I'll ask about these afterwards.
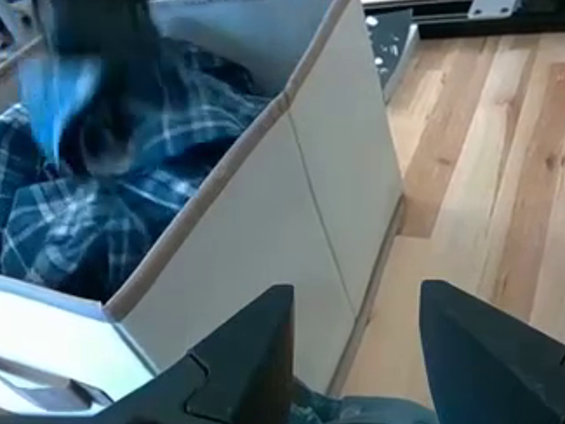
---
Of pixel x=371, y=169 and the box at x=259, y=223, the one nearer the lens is the box at x=259, y=223.
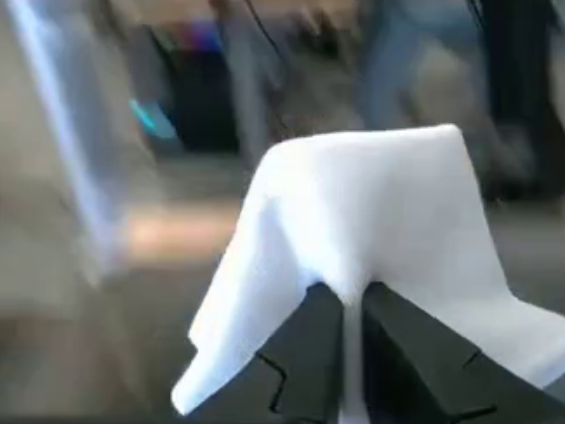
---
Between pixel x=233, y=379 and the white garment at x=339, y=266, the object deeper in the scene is the white garment at x=339, y=266.
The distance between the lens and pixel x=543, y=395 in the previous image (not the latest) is 6 cm.
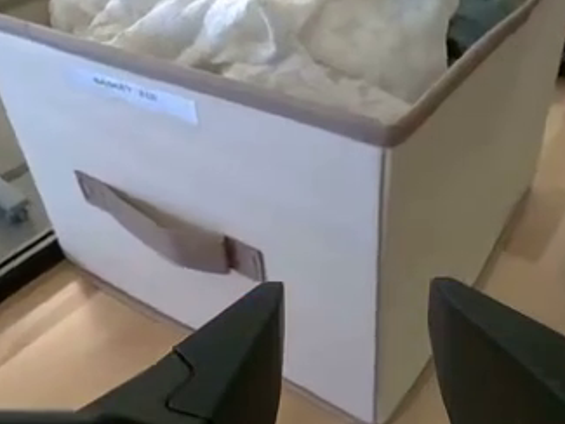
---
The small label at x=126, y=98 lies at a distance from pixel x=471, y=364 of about 25 cm.
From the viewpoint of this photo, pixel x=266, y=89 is 24 cm away.
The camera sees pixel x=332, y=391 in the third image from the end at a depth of 38 cm.
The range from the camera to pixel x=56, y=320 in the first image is 24 cm.
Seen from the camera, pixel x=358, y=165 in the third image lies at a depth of 23 cm.
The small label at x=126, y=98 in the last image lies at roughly 30 cm from the camera.
